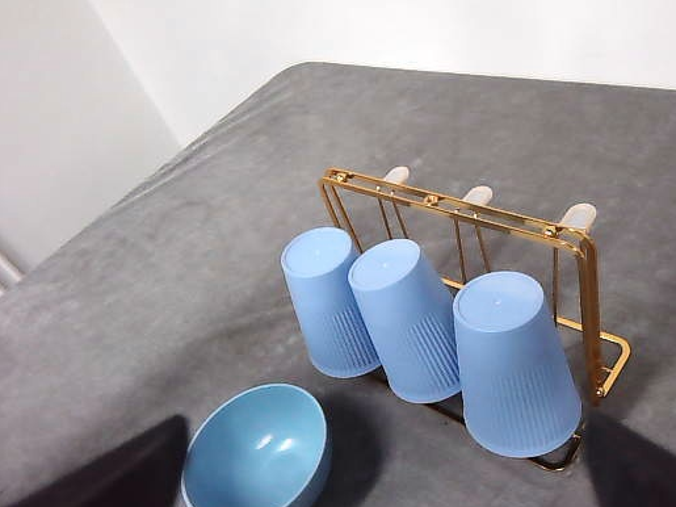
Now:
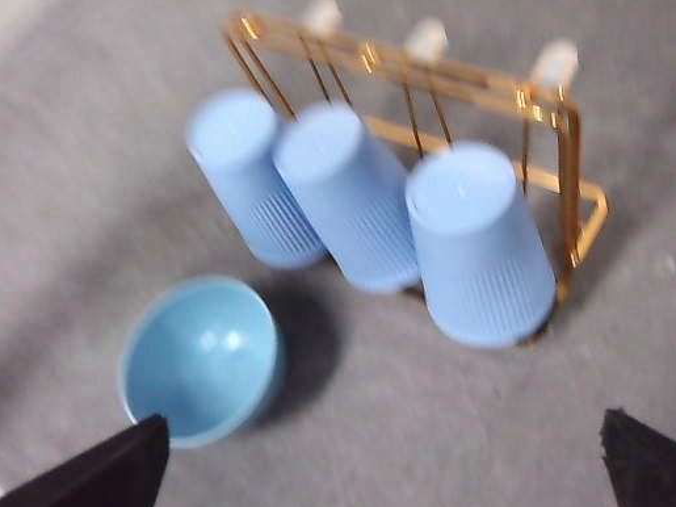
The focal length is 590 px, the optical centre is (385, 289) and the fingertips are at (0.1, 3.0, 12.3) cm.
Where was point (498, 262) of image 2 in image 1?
[527, 366]
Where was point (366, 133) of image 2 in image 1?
[424, 258]
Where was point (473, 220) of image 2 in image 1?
[506, 322]
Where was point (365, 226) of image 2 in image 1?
[417, 339]
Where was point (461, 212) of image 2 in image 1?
[497, 317]
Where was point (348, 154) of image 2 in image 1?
[408, 270]
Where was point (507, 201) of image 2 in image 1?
[536, 311]
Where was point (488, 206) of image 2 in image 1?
[520, 314]
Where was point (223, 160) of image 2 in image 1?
[308, 277]
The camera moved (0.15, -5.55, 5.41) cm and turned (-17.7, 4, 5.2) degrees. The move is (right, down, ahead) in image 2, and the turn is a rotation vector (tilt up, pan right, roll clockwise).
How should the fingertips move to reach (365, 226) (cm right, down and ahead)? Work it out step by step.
In image 1: (417, 339)
Lens distortion: small
With the camera's turn undone = (417, 339) rotated by (17.7, -4, -5.2) degrees = (372, 153)
Shift in y = 153 − 226 = -73 px
Pixels from centre = 153 − 289 = -136 px
Depth = (focal length × move down − pixels from centre × move ahead) ÷ shift = (590 × (-5.55) − (-136) × 5.41) ÷ (-73) = (-3274.5 − (-735.76)) ÷ (-73) = -2538.74 ÷ (-73) = 34.8 cm
Right of the camera = (x − centre x) × depth ÷ focal length = (365 − 385) × 34.8 ÷ 590 = -1.2 cm
Down from the camera = (y − centre y) × depth ÷ focal length = (226 − 289) × 34.8 ÷ 590 = -3.7 cm
Offset = (right, down, depth) − fingertips = (-1.2, -3.7, 34.8) − (0.1, 3.0, 12.3) = (-1.3, -6.7, 22.5) cm
Would the fingertips close on that exact spot? no
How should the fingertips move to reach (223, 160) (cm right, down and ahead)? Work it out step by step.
In image 1: (308, 277)
Lens distortion: small
With the camera's turn undone = (308, 277) rotated by (17.7, -4, -5.2) degrees = (250, 96)
Shift in y = 96 − 160 = -64 px
Pixels from centre = 96 − 289 = -193 px
Depth = (focal length × move down − pixels from centre × move ahead) ÷ shift = (590 × (-5.55) − (-193) × 5.41) ÷ (-64) = (-3274.5 − (-1044.13)) ÷ (-64) = -2230.37 ÷ (-64) = 34.8 cm
Right of the camera = (x − centre x) × depth ÷ focal length = (223 − 385) × 34.8 ÷ 590 = -9.6 cm
Down from the camera = (y − centre y) × depth ÷ focal length = (160 − 289) × 34.8 ÷ 590 = -7.6 cm
Offset = (right, down, depth) − fingertips = (-9.6, -7.6, 34.8) − (0.1, 3.0, 12.3) = (-9.7, -10.6, 22.5) cm
Would the fingertips close on that exact spot? no
